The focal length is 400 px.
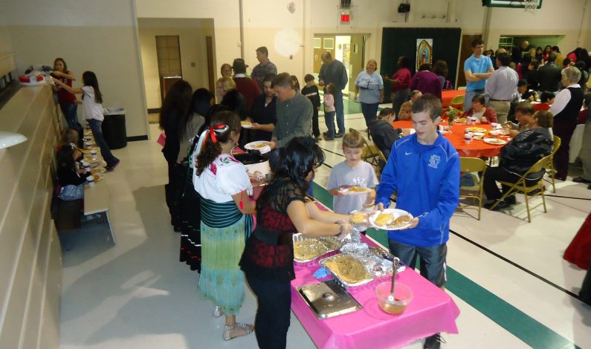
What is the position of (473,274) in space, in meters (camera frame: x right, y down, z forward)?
(1.74, 0.98, 3.91)

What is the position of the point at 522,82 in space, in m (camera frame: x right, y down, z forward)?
(4.74, -1.91, 8.34)

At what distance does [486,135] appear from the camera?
582cm

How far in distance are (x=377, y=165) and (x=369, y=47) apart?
21.4ft

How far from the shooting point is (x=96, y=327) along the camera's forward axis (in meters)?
3.28

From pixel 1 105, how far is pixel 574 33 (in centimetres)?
1771

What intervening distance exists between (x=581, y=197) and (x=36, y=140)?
7.02 meters

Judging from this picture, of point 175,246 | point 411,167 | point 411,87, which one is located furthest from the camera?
point 411,87

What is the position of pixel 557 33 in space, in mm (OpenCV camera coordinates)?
(9506, -5118, 14539)

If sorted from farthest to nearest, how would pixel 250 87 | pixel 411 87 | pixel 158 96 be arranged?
1. pixel 158 96
2. pixel 411 87
3. pixel 250 87

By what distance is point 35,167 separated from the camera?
3.61m

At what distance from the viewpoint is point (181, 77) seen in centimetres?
1170

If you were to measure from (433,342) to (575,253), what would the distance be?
219cm

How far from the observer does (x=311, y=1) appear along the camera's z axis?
34.6 feet

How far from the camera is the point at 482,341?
304 cm

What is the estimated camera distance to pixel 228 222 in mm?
2828

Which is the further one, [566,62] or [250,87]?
[566,62]

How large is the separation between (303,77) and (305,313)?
367 inches

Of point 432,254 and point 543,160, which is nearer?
point 432,254

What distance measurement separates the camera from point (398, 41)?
12344 mm

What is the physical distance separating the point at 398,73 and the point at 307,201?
686 cm

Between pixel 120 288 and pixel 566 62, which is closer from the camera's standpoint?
pixel 120 288

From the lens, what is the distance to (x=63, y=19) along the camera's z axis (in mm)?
7707
